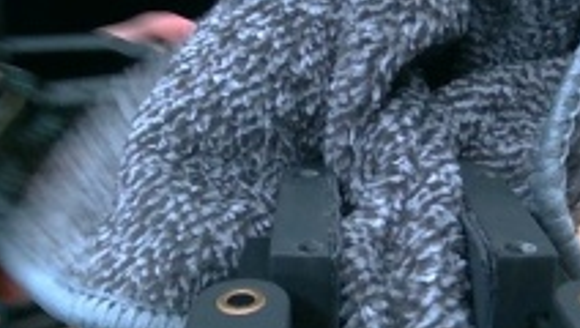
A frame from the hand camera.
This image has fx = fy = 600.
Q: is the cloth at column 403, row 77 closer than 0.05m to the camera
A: No.
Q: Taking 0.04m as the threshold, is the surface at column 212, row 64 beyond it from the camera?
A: Yes.
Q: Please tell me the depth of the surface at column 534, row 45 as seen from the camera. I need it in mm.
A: About 109mm from the camera.
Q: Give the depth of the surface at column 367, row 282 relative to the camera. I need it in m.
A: I'd estimate 0.083m.
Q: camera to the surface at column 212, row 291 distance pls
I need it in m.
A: About 0.073m.
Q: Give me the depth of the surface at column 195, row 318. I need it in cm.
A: Roughly 6.9cm from the viewpoint.
